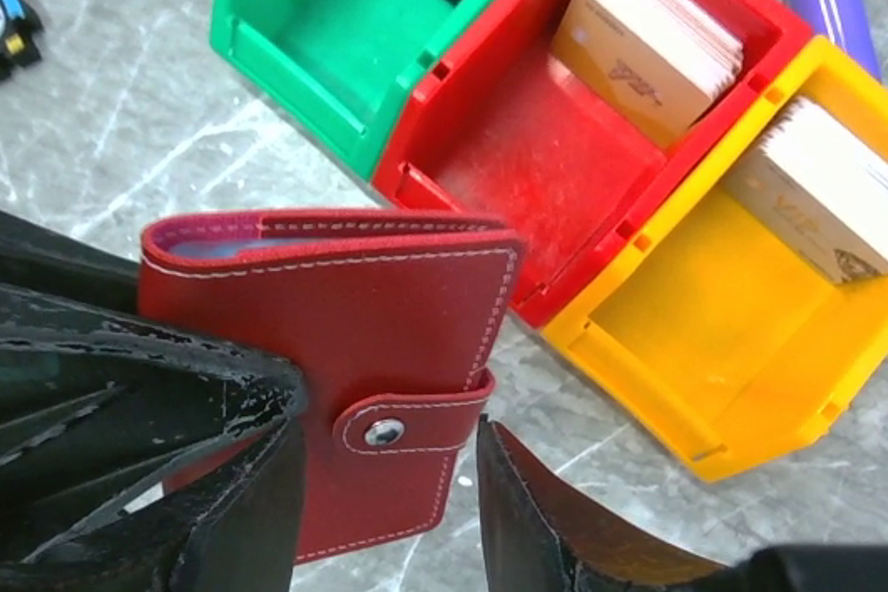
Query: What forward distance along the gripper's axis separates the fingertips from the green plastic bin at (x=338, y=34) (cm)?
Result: Approx. 31.1 centimeters.
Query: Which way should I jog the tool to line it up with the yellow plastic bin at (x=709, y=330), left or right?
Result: Looks like right.
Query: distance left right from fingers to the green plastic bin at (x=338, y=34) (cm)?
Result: 4.1 centimeters to the left, more or less.
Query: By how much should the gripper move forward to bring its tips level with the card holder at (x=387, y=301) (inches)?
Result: 0.4 inches forward.
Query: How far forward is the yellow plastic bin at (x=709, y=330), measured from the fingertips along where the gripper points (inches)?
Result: Around 6.6 inches to go.
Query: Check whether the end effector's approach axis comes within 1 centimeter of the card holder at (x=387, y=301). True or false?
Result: false
